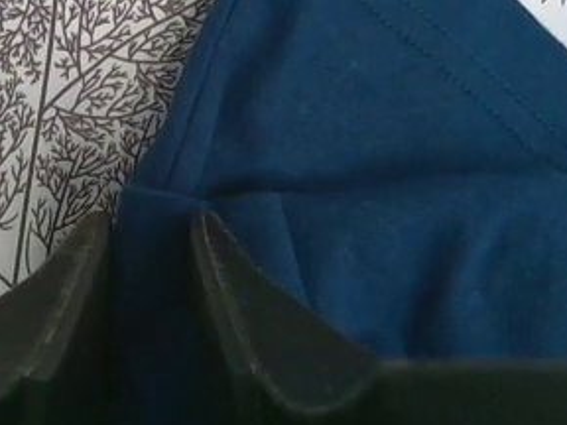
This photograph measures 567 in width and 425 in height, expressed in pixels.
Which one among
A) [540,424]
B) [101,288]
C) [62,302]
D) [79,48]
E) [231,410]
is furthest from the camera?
[79,48]

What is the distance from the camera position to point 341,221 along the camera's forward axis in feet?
0.511

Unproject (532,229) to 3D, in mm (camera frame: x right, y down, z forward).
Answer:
(47, 3, 159)

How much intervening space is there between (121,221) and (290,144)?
0.037 m

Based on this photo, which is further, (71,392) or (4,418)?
(71,392)

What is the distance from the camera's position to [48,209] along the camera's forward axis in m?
0.147

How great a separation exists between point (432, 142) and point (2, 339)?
109mm

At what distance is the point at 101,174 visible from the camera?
150 mm

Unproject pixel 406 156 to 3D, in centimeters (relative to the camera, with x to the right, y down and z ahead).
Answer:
(2.5, -1.2, 16.7)

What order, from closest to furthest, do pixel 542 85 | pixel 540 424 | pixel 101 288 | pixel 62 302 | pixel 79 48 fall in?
pixel 540 424 → pixel 62 302 → pixel 101 288 → pixel 79 48 → pixel 542 85

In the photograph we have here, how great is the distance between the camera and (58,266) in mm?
110

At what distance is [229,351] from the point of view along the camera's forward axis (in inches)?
3.35

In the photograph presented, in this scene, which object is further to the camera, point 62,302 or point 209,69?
point 209,69

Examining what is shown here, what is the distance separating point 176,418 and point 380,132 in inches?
2.76

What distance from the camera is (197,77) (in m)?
0.149

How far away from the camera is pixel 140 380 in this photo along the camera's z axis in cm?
14.7

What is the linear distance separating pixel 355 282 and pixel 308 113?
3.5 cm

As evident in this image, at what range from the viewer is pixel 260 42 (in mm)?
155

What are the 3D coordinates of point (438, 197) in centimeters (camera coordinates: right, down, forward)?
(3.0, -0.3, 15.9)

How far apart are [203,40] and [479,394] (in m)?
0.123

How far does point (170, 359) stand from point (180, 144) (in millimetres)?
41

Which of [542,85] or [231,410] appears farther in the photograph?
[542,85]

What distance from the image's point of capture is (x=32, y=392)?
0.215 feet
